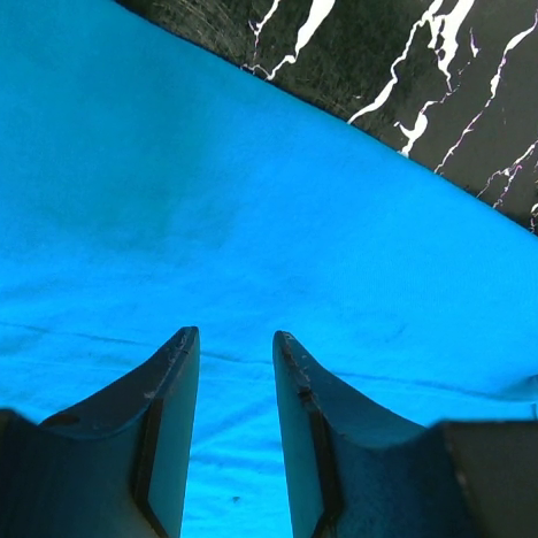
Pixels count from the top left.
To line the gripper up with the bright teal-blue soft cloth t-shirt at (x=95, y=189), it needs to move 2.0in to the left.
